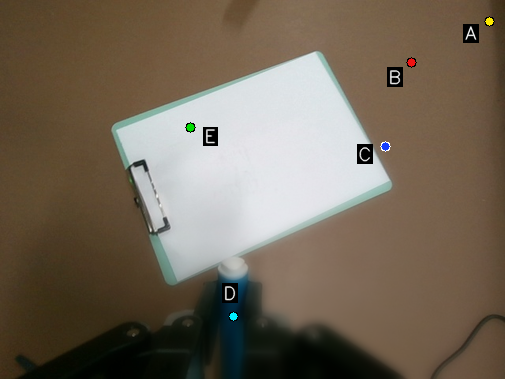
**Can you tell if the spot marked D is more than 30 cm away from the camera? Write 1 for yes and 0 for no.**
0

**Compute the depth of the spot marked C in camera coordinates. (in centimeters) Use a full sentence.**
In this image, the depth of the spot marked C is roughly 41.1 cm.

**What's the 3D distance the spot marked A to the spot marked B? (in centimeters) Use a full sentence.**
The distance of the spot marked A from the spot marked B is about 14.9 cm.

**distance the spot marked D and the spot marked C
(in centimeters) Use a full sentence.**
A straight line from the spot marked D to the spot marked C would be 34.2 cm long.

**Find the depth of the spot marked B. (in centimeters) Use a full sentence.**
Along the camera's viewing axis, the spot marked B is 44.4 cm out.

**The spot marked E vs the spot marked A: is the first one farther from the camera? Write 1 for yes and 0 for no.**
0

